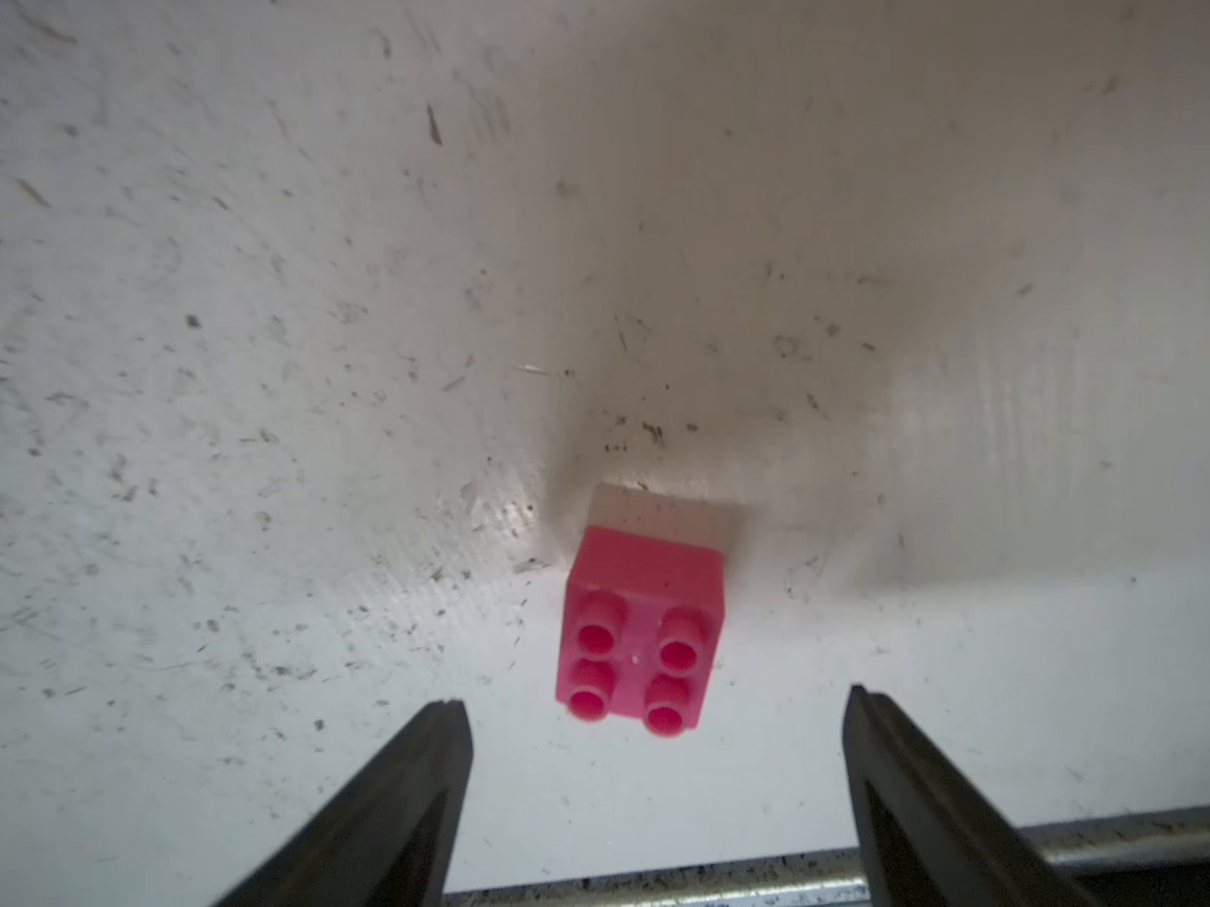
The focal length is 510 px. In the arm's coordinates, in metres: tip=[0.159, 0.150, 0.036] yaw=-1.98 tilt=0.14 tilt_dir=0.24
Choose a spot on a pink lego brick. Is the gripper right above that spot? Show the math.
Pink lego brick: pixel (638, 636)
Where the gripper would land: (655, 688)
Error right in the image ≈ -0.004 m
Error up in the image ≈ 0.010 m
Image right, in the arm's axes = (cos(yaw), sin(yaw)) = (cos(-1.98), sin(-1.98)) = (-0.398, -0.917)
Image up, in the arm's axes = (-sin(yaw), cos(yaw)) = (0.917, -0.398)
Move = error right · image right + error up · image up = -0.004 · (-0.398, -0.917) + 0.010 · (0.917, -0.398) = (0.011, 0.000) m
New position = tip + move = (0.159, 0.150) + (0.011, 0.000) = (0.170, 0.150) m
Distance to move = √(0.011² + 0.000²) = 0.011 m
Lined up (within 0.02 m)? 0.011 < 0.02, so yes
